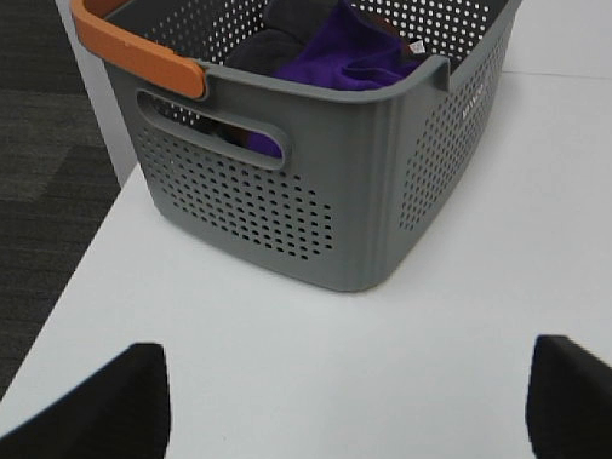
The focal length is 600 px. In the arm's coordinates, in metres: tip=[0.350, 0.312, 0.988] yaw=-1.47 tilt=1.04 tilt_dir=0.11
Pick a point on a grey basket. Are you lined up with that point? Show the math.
Grey basket: at (330, 214)
Spot straight below the gripper: below the image
Gap right in the image ~ -0.007 m
Gap up in the image ~ 0.209 m
Image right, in the arm's axes = (cos(yaw), sin(yaw)) = (cos(-1.47), sin(-1.47)) = (0.101, -0.995)
Image up, in the arm's axes = (-sin(yaw), cos(yaw)) = (0.995, 0.101)
Move = gap right * image right + gap up * image up = -0.007 * (0.101, -0.995) + 0.209 * (0.995, 0.101) = (0.207, 0.028) m
New position = tip + move = (0.350, 0.312) + (0.207, 0.028) = (0.557, 0.340) m
Distance to move = sqrt(0.207**2 + 0.028**2) = 0.209 m
Lined up (within 0.02 m)? 0.209 >= 0.02, so no
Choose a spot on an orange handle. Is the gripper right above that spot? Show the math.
Orange handle: at (152, 62)
Spot straight below the gripper: below the image
Gap right in the image ~ -0.114 m
Gap up in the image ~ 0.253 m
Image right, in the arm's axes = (cos(yaw), sin(yaw)) = (cos(-1.47), sin(-1.47)) = (0.101, -0.995)
Image up, in the arm's axes = (-sin(yaw), cos(yaw)) = (0.995, 0.101)
Move = gap right * image right + gap up * image up = -0.114 * (0.101, -0.995) + 0.253 * (0.995, 0.101) = (0.240, 0.139) m
New position = tip + move = (0.350, 0.312) + (0.240, 0.139) = (0.590, 0.451) m
Distance to move = sqrt(0.240**2 + 0.139**2) = 0.277 m
Lined up (within 0.02 m)? 0.277 >= 0.02, so no
